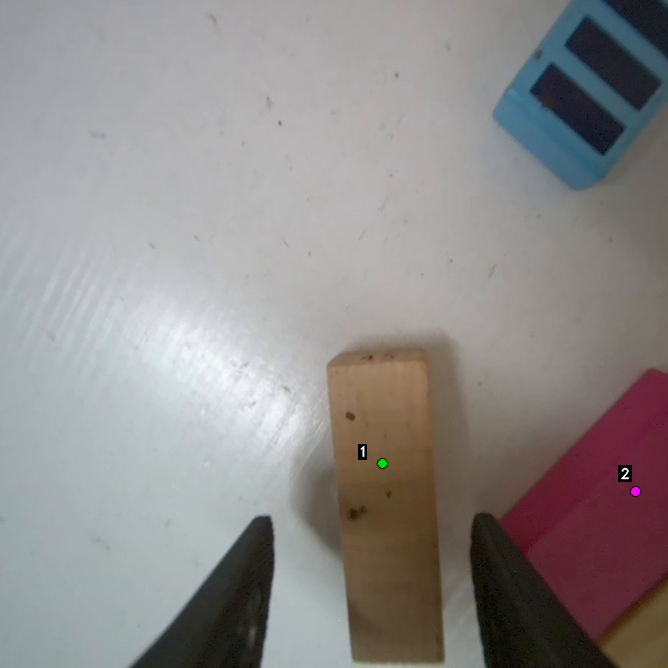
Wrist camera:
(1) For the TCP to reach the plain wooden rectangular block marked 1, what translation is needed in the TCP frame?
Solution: 0.2in to the right, then 0.7in up, then 0.2in forward
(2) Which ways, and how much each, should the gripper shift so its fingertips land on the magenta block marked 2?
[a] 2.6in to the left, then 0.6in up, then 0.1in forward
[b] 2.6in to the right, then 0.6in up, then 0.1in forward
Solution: b
